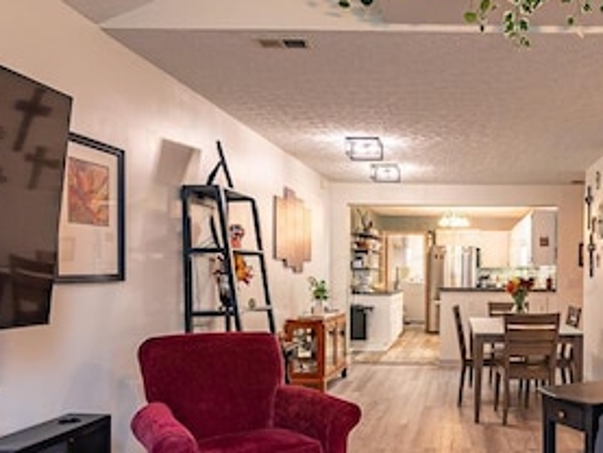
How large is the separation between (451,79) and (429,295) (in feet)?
28.8

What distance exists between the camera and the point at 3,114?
2.37 meters

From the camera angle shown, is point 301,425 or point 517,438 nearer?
point 301,425

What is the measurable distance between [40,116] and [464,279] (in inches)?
412

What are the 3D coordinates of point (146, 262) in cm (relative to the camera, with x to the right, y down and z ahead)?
(-81, 22, 377)

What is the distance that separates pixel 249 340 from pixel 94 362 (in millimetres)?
736

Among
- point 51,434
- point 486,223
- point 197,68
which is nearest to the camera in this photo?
point 51,434

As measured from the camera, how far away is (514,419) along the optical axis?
475 cm

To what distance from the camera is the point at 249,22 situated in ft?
10.3

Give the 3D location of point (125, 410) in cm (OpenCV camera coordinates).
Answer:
(-88, 98, 349)

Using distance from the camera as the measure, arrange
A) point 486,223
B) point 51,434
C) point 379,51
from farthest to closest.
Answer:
point 486,223, point 379,51, point 51,434

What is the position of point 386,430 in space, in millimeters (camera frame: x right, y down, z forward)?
(679, 1607, 4673)

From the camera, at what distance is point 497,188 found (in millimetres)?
7864

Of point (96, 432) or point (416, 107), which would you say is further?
point (416, 107)

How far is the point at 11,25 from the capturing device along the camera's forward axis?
2862mm

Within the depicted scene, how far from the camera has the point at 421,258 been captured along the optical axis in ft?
41.8

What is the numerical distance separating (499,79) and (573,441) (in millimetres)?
2644

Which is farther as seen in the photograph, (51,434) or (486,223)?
(486,223)

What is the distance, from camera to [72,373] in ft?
10.2

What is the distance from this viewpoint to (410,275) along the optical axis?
12.8 meters

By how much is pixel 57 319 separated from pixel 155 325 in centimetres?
84

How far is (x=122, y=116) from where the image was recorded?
11.7 feet

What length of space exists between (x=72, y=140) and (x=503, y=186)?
6004 mm
